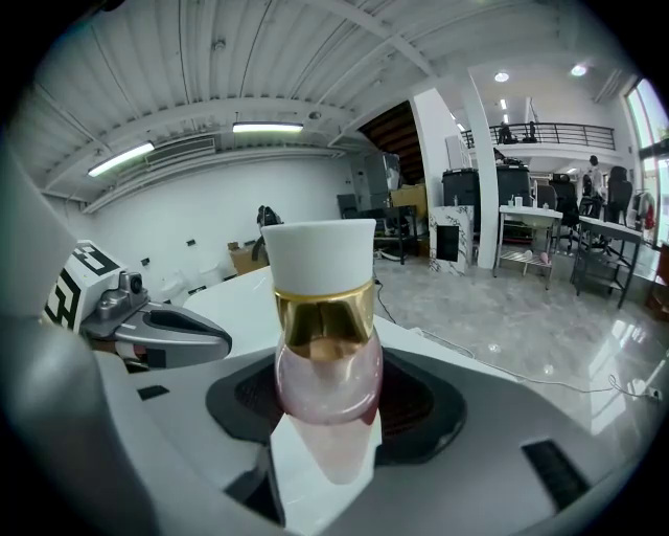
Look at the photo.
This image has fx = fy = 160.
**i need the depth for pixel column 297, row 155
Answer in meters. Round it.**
3.3 m or so.

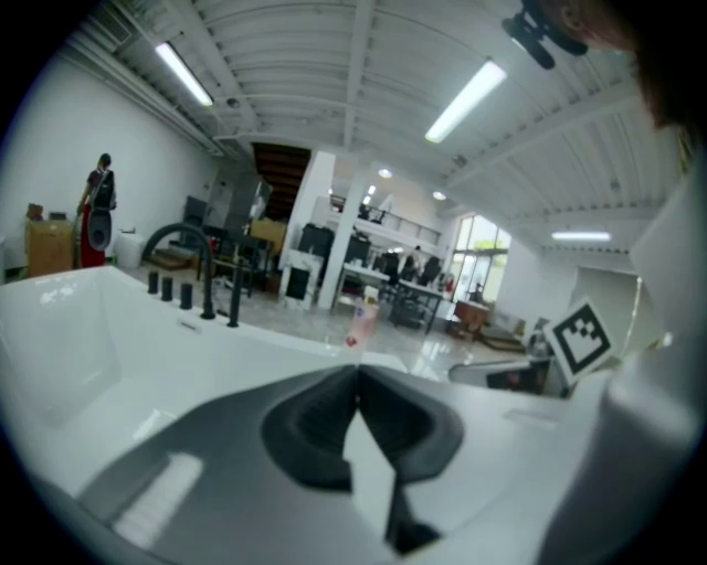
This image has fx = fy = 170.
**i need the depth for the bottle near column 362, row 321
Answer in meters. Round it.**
0.5 m or so.

